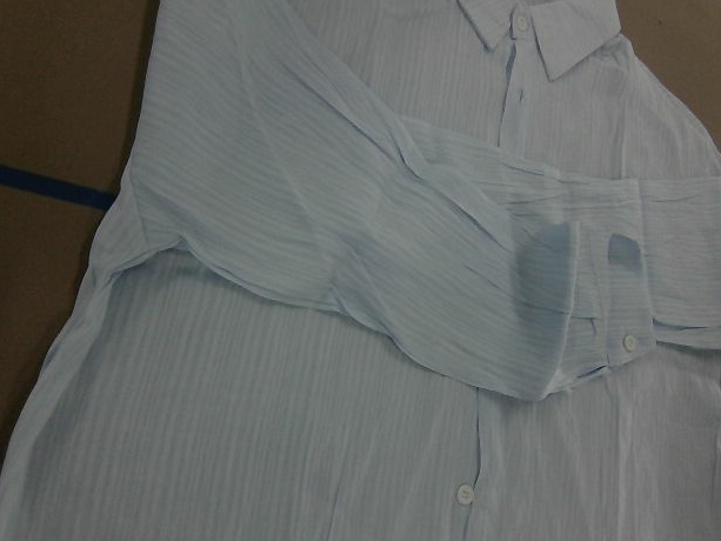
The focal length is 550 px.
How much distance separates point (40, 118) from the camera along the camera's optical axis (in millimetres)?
283

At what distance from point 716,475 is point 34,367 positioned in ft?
1.708

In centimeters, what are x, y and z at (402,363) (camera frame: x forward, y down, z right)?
(35.1, 6.0, 2.7)

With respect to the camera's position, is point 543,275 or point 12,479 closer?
point 12,479

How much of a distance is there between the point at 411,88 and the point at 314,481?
26.9cm

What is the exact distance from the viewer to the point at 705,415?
46.9 cm

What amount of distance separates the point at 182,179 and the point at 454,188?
185 millimetres

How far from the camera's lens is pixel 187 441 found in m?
0.288

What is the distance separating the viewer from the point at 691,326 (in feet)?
1.537

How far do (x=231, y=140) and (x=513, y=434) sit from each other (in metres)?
0.270

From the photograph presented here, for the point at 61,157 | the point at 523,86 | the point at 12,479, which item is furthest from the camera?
the point at 523,86

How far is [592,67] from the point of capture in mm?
479

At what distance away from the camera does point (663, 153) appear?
50.5 cm

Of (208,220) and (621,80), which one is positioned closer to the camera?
(208,220)

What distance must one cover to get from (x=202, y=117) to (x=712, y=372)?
1.546 ft

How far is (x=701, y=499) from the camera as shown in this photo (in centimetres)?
45.1

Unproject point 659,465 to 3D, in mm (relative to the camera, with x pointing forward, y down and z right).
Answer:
(435, 157, 240)

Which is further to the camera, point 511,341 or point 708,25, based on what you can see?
point 708,25

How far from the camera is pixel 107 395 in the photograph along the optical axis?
0.276 metres

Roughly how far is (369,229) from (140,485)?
19.4cm

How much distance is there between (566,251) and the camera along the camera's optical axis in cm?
41.9

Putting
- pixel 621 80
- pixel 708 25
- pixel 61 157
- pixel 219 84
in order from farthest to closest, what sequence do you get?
pixel 708 25
pixel 621 80
pixel 219 84
pixel 61 157

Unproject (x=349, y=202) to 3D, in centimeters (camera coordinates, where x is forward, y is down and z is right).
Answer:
(35.0, -4.3, -0.7)
